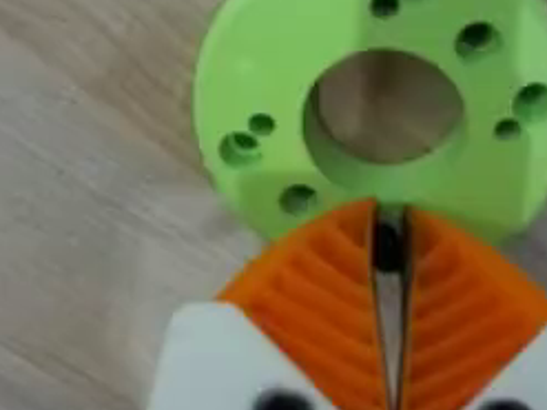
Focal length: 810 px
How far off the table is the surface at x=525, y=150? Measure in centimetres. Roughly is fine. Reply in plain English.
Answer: Its height is 2 cm.
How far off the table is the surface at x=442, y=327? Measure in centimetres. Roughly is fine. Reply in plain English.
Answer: Its height is 9 cm.
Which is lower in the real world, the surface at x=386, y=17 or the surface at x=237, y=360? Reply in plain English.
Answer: The surface at x=386, y=17 is lower.
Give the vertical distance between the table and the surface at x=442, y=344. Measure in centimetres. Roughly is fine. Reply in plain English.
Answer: Its height is 9 cm.
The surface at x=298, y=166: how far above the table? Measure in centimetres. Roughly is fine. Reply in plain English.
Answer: It's 4 cm up.
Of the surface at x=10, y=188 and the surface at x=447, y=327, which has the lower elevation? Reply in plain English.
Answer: It's the surface at x=10, y=188.
